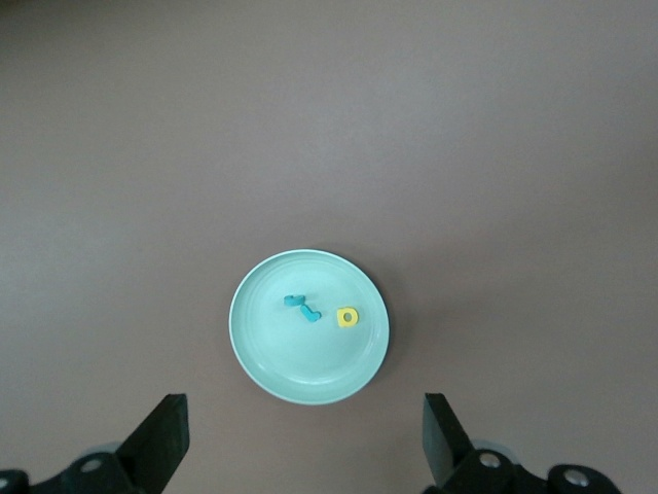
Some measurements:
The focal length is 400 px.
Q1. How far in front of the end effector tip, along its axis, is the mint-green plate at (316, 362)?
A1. 33.6 cm

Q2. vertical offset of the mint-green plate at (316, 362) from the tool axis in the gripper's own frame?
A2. down: 10.9 cm

